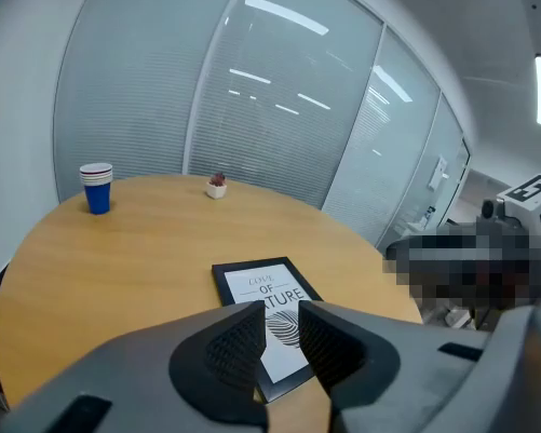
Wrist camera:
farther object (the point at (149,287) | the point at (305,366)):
point at (149,287)
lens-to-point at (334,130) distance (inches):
44
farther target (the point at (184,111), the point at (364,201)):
point at (364,201)
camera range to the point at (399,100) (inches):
42
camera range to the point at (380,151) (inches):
50
